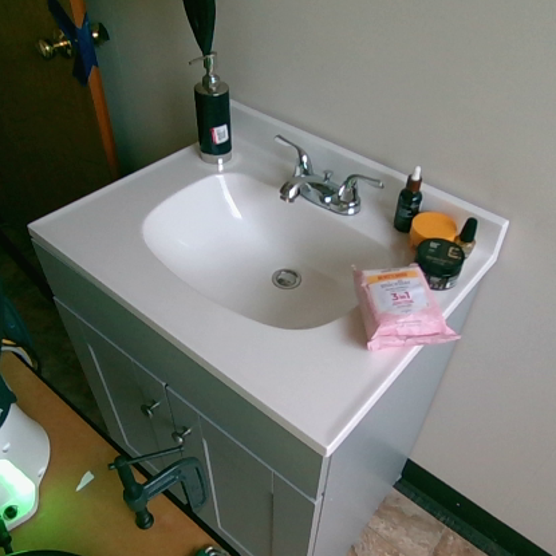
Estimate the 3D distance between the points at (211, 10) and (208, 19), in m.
0.014
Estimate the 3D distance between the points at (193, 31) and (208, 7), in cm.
4.7
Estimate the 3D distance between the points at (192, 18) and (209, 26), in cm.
2.9
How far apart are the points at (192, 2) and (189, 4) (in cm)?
0.8
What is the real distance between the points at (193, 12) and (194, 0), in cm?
1.9
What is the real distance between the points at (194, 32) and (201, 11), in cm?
3.9
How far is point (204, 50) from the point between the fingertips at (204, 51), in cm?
1.5
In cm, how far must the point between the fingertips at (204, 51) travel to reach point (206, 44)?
1.6
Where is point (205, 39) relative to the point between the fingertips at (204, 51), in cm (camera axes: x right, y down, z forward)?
0.6, -0.8, -2.4
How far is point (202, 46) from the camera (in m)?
0.864
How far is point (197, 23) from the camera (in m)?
0.843
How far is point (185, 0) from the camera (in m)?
0.830
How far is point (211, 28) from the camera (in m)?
0.857
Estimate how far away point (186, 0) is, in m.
0.828
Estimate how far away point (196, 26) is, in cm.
84.7
